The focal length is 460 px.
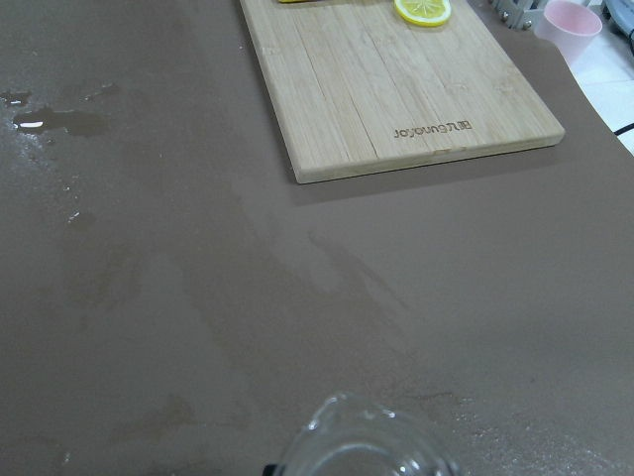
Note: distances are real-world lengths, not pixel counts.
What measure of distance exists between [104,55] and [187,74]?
7.9 centimetres

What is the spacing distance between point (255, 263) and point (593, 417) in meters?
0.23

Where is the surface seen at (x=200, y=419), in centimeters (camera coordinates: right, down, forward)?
(-6.6, 10.2, 25.5)

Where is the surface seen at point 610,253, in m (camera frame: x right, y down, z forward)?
(0.223, 0.013, 0.349)

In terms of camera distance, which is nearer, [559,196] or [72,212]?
[72,212]

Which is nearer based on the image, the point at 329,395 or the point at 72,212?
the point at 329,395

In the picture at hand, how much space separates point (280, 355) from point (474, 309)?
0.13 metres

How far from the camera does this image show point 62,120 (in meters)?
0.37

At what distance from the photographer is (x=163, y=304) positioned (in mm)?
290

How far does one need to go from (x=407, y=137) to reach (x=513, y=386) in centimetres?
20.0

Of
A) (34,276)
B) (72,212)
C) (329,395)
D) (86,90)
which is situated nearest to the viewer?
(329,395)

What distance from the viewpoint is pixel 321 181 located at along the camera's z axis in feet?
1.17

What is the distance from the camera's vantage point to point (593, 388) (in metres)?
0.29

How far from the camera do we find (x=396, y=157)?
358 mm

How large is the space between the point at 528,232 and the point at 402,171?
0.11 meters

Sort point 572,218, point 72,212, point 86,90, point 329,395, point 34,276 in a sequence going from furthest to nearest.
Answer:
point 86,90
point 572,218
point 72,212
point 34,276
point 329,395

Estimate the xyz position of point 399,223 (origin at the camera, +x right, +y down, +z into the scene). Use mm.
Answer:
(61, -10, 344)

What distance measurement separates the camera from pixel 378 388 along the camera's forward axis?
275 mm

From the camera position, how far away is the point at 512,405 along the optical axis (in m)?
0.28

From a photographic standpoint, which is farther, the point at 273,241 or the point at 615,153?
the point at 615,153

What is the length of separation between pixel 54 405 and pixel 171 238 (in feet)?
0.40

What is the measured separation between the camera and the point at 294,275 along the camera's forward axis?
0.31 meters

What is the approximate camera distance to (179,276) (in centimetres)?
30.2
